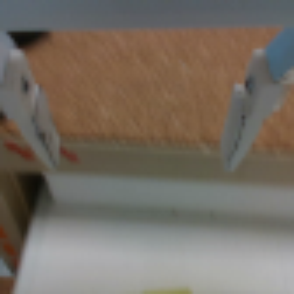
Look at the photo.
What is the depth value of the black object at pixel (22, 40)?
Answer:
11.6 in
